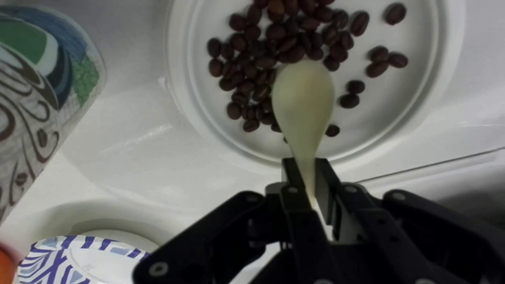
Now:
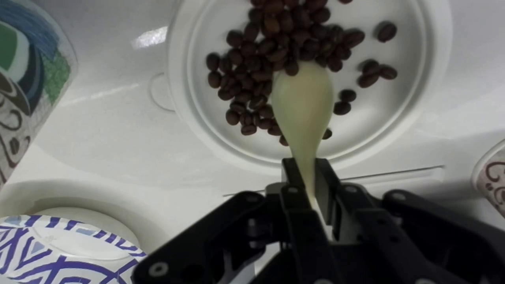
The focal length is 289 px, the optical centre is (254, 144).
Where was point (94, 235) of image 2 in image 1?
[129, 254]
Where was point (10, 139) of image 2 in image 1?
[37, 130]
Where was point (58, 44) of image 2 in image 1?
[86, 49]
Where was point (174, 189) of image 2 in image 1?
[208, 200]
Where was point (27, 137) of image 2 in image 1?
[56, 133]
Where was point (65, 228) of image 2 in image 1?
[100, 247]
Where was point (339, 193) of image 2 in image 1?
on the gripper
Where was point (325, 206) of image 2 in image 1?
on the gripper
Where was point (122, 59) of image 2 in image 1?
[147, 60]
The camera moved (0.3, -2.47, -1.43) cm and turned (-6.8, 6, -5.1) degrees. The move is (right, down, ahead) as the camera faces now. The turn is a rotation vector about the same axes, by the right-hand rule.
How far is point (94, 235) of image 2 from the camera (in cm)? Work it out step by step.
In image 1: (129, 254)
Lens distortion: small
Without the rotation = (129, 254) rotated by (6.8, -6, 5.1) degrees = (88, 208)
Parallax in y = 208 - 235 = -27 px
Pixels from centre = 208 - 144 = 64 px
Depth = (focal length * move down - pixels from centre * move ahead) / parallax = (289 * (-2.47) - 64 * (-1.43)) / (-27) = (-713.83 - (-91.52)) / (-27) = -622.31 / (-27) = 23.0 cm
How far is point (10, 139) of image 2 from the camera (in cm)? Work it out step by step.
In image 1: (37, 130)
Lens distortion: small
Without the rotation = (37, 130) rotated by (6.8, -6, 5.1) degrees = (-15, 69)
Parallax in y = 69 - 139 = -70 px
Pixels from centre = 69 - 144 = -75 px
Depth = (focal length * move down - pixels from centre * move ahead) / parallax = (289 * (-2.47) - (-75) * (-1.43)) / (-70) = (-713.83 - 107.25) / (-70) = -821.08 / (-70) = 11.7 cm
